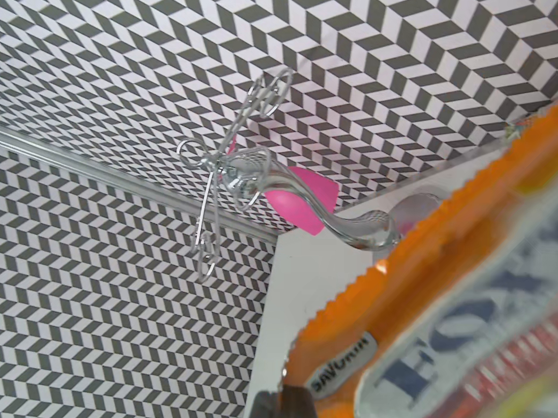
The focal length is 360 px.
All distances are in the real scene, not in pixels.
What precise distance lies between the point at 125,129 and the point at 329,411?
0.61m

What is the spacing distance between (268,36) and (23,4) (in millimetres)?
292

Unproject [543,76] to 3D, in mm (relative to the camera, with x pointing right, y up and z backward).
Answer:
(256, 123, -371)

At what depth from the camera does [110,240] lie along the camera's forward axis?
0.76 meters

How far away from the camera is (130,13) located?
383mm

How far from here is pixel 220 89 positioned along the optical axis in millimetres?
478

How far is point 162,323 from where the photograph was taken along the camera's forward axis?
0.78 m

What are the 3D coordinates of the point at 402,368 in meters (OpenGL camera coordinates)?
(0.035, -0.043, -0.111)

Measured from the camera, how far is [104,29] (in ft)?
1.33

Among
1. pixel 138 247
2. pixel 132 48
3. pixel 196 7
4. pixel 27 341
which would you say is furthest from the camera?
pixel 138 247

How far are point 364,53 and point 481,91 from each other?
130 mm

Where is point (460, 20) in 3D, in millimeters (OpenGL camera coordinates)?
(162, 161, -336)

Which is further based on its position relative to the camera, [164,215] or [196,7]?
[164,215]

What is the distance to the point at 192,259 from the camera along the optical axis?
0.84m

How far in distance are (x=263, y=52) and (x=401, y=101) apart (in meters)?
0.17

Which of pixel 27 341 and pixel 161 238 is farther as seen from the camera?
pixel 161 238

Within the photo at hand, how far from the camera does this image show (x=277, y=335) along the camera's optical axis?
0.73m

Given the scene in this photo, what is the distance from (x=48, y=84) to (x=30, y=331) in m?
0.43

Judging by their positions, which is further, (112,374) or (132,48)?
(112,374)

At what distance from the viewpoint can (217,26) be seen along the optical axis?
38.6cm

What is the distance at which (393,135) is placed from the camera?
0.50 metres

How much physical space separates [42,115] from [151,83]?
278 millimetres

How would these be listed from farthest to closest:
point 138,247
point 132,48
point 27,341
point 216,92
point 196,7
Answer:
point 138,247 > point 27,341 > point 216,92 > point 132,48 > point 196,7
